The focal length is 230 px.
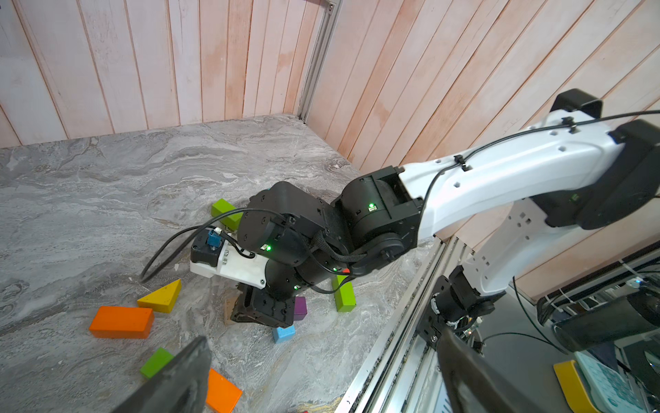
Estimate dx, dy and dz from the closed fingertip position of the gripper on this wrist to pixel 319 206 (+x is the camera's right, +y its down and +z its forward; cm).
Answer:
(-0.5, -5.5, 13.3)

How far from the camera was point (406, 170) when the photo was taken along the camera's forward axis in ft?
0.77

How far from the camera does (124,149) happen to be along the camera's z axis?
0.51 metres

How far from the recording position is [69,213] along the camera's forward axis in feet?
1.26

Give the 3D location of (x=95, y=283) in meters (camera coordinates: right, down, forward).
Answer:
(-0.336, 0.098, 0.338)

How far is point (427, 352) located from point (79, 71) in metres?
0.84

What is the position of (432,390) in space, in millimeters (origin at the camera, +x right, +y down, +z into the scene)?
(193, 298, 410)

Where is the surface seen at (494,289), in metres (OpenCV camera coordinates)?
(0.314, 0.135, 0.425)

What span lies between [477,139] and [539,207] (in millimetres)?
415

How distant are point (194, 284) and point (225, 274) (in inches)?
6.79

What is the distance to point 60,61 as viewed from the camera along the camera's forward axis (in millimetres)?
408

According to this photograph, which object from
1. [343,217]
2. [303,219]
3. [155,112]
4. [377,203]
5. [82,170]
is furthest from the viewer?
[155,112]

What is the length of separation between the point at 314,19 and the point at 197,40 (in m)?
0.39

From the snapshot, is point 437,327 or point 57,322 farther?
point 437,327

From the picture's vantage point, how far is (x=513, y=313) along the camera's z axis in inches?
23.87

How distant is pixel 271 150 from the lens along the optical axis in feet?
2.26

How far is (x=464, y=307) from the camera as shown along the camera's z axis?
18.22 inches

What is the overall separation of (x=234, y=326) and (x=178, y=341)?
7.6cm

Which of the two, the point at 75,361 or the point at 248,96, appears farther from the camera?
the point at 248,96

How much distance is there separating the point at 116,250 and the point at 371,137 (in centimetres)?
74.8

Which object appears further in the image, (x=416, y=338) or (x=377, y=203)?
(x=416, y=338)

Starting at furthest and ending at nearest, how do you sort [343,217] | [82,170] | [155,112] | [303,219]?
[155,112] > [82,170] > [343,217] > [303,219]

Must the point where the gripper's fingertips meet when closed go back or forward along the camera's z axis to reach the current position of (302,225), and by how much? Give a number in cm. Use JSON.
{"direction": "forward", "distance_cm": 10.4}

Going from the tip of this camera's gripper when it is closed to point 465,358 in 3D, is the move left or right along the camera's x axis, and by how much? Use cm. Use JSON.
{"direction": "right", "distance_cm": 4.7}

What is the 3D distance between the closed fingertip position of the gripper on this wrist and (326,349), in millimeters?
342

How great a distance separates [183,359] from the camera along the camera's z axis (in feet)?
0.26

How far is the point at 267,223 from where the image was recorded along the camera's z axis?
193 mm
